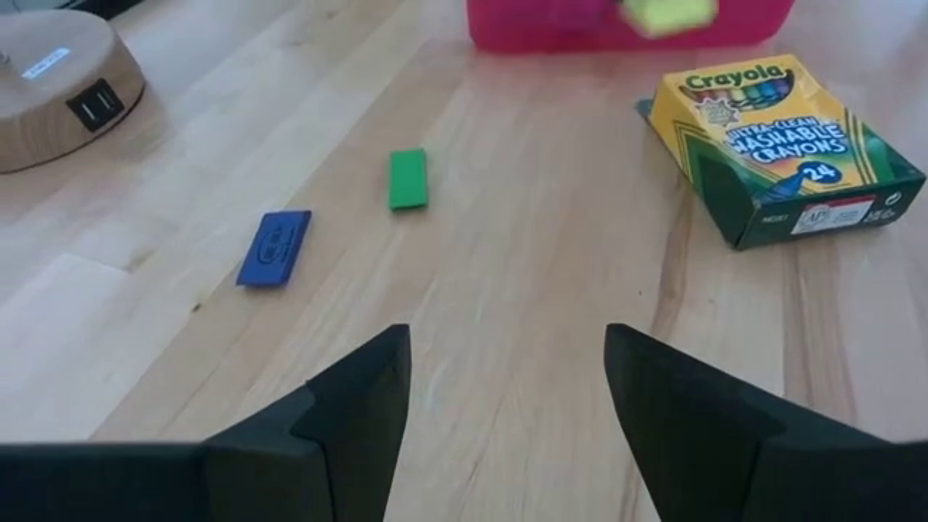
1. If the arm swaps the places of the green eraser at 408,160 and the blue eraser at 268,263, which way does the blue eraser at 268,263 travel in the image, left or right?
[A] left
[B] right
[B]
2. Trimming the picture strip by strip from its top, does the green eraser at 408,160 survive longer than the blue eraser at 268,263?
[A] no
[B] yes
[A]
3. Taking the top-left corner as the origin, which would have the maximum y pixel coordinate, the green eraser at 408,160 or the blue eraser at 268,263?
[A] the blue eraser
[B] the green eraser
[A]
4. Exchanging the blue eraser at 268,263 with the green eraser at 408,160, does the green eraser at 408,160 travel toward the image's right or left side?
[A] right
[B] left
[B]
